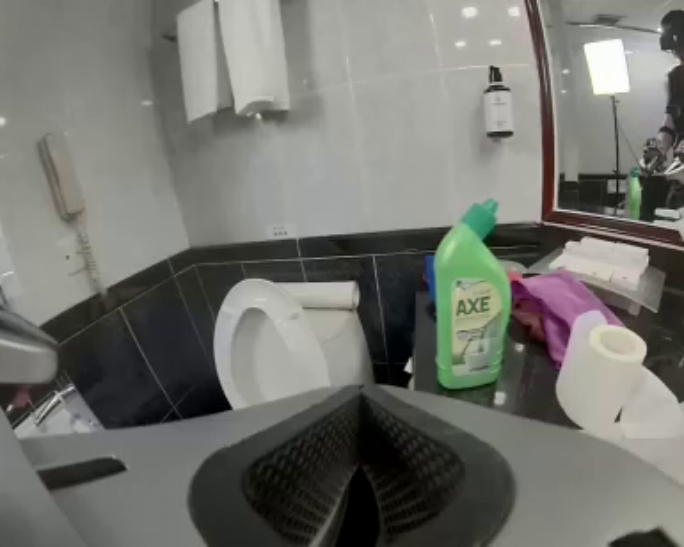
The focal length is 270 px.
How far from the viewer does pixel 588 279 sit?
37.2 cm

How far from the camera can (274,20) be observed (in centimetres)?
49.8

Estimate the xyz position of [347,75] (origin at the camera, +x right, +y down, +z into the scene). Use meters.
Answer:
(0.007, -0.498, 0.572)

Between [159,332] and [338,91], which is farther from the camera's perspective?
[159,332]

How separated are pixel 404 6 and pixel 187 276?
1.087 metres

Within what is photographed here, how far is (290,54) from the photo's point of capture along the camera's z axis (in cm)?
58.2

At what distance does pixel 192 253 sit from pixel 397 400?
3.425ft

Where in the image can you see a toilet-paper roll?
(597, 373)

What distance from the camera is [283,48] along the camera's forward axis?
543mm

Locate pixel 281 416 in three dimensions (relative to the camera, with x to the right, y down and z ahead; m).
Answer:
(-0.020, 0.046, 0.081)

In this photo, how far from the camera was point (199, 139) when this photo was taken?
2.486 feet

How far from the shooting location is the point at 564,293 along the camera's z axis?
0.350m

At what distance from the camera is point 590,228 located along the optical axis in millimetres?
449

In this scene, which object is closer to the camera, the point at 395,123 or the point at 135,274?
the point at 395,123

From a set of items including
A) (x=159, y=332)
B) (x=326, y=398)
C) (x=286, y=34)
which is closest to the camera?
(x=326, y=398)

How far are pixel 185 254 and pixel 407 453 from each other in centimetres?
104.1

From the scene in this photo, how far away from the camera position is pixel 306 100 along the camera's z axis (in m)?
0.626

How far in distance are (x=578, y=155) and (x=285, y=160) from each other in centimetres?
76.2
